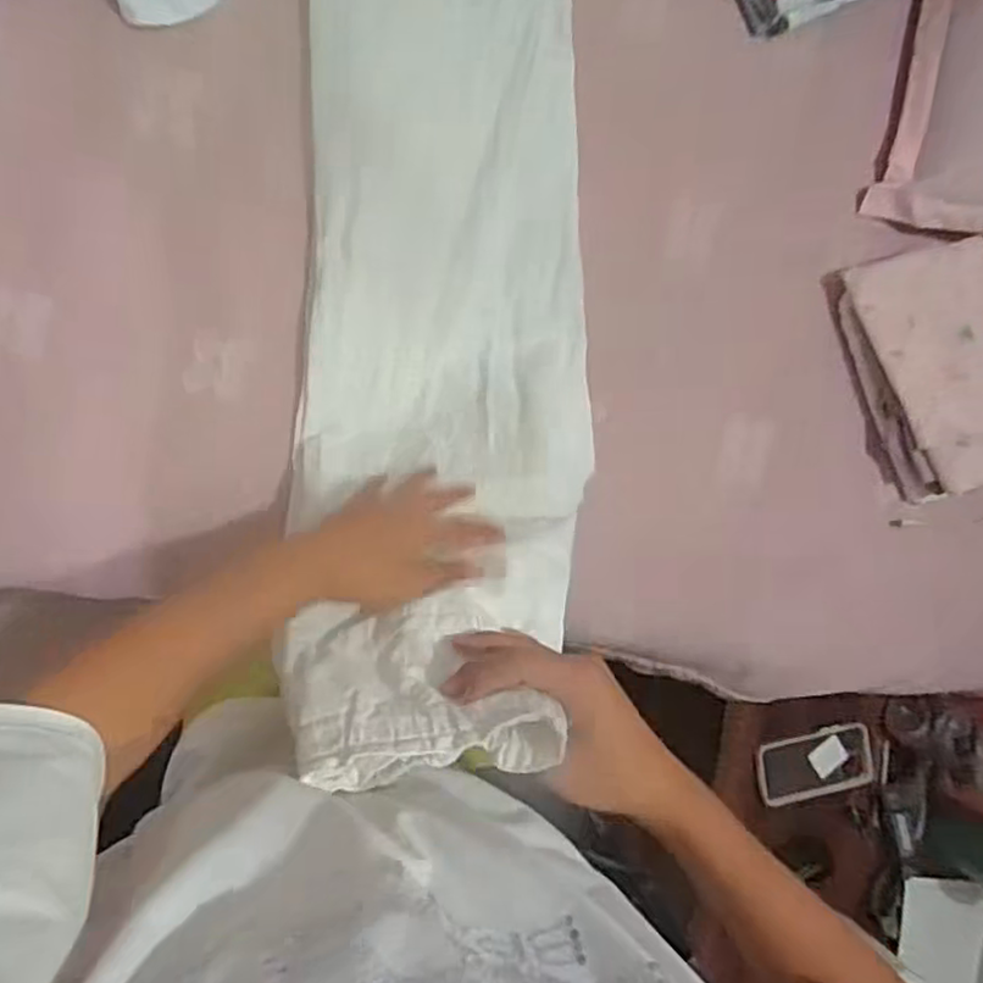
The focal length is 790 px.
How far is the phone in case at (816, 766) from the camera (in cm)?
96.9
